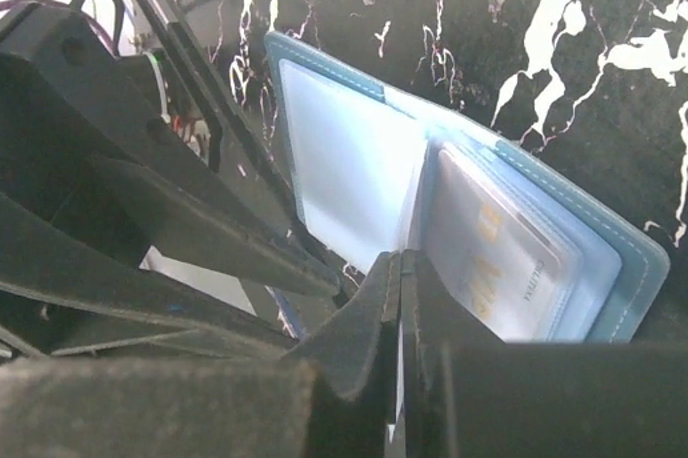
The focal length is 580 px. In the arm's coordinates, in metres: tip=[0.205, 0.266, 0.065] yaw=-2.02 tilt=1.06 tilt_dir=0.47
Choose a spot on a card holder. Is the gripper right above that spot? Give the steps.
Card holder: at (387, 153)
Where the gripper would land: (504, 228)
Gap right in the picture ≈ -0.061 m
Gap up in the picture ≈ 0.009 m
Picture right, in the arm's axes = (cos(yaw), sin(yaw)) = (cos(-2.02), sin(-2.02)) = (-0.434, -0.901)
Picture up, in the arm's axes = (-sin(yaw), cos(yaw)) = (0.901, -0.434)
Move = gap right × picture right + gap up × picture up = -0.061 × (-0.434, -0.901) + 0.009 × (0.901, -0.434) = (0.035, 0.051) m
New position = tip + move = (0.205, 0.266) + (0.035, 0.051) = (0.240, 0.317) m
Length of the move = √(0.035² + 0.051²) = 0.062 m
Lined up (within 0.02 m)? 0.062 ≥ 0.02, so no
